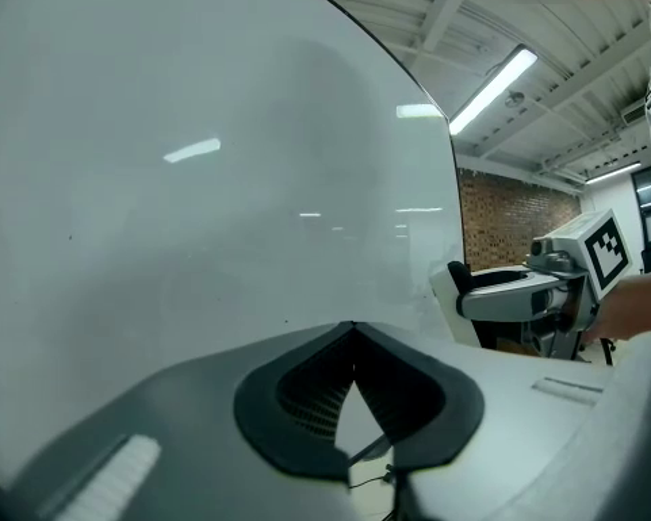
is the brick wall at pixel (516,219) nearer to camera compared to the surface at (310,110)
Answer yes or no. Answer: No
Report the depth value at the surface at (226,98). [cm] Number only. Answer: 17.5
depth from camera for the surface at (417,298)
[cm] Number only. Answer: 39.7
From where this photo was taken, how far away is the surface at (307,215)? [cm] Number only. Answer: 24.4
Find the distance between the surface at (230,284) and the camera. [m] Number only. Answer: 0.192
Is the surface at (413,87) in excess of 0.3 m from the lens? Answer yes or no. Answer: Yes
